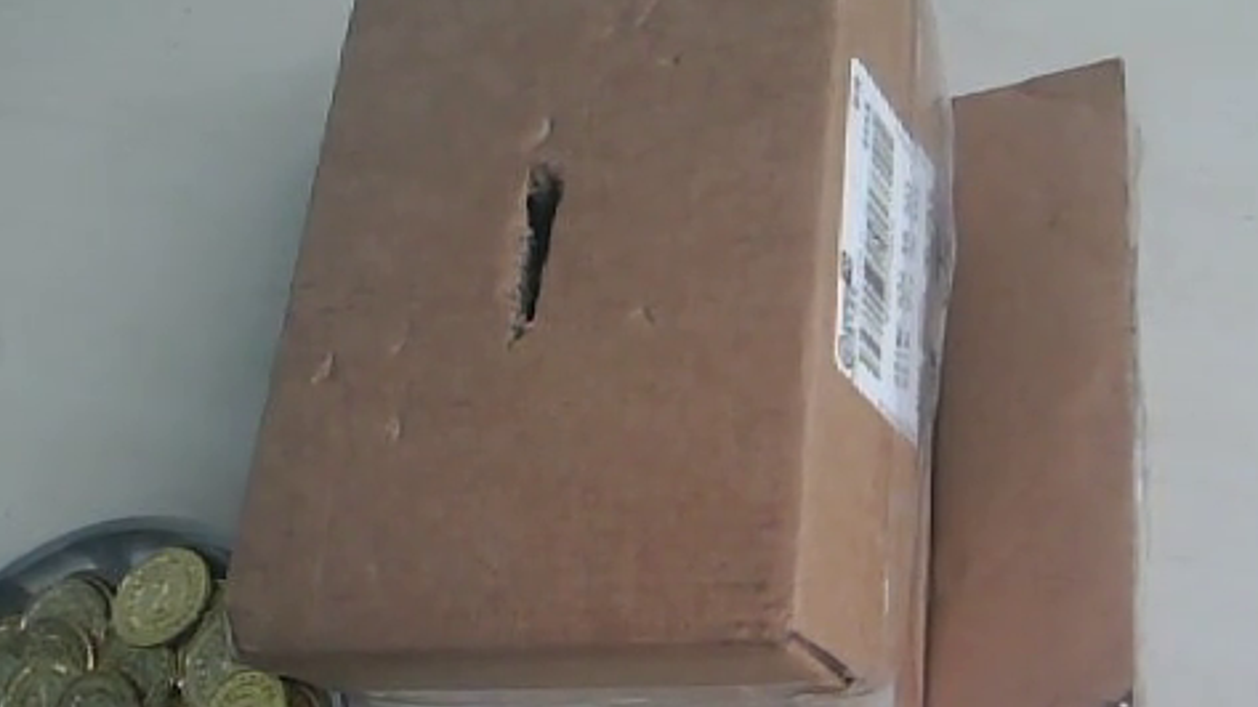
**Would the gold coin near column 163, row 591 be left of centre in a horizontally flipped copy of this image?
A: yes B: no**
B

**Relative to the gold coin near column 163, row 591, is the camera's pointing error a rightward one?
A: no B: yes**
B

